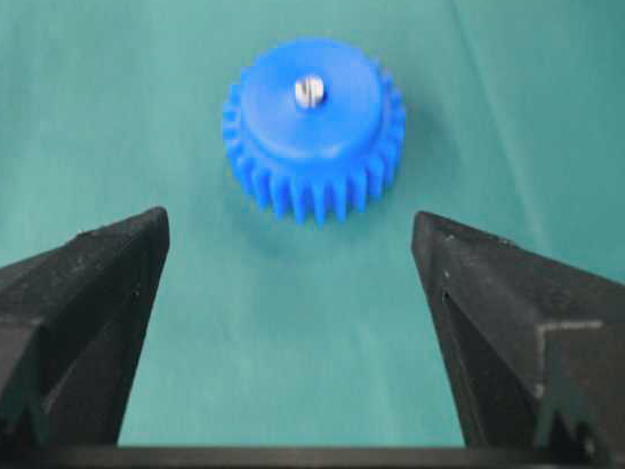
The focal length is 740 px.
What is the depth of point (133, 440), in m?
0.29
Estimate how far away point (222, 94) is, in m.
0.36
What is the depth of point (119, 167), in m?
0.35
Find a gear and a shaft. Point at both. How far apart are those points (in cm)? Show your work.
Gear: at (314, 130), depth ≈ 29.8 cm
Shaft: at (310, 90), depth ≈ 30.2 cm
Offset in the image plane ≈ 1.7 cm
Depth offset = 30.2 − 29.8 = 0.4 cm
Distance = √(offset in the image plane² + depth offset²) = √(1.7² + 0.4²) = 1.7 cm
